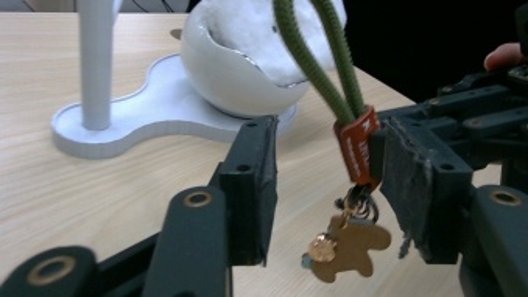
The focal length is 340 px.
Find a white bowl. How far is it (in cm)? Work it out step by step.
Location: (228, 78)
Edge pixels: (181, 40), (284, 109)
Apparent span = √((284 - 181)² + (109 - 40)²) = 124 px
True span ≈ 11.0 cm
Depth = focal length × true span / apparent span = 340 × 11.0 / 124 = 30.2 cm
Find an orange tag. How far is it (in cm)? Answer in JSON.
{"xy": [354, 132], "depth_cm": 14.3}
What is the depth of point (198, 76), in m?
0.296
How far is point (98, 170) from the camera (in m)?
0.243
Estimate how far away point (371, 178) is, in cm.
15.0
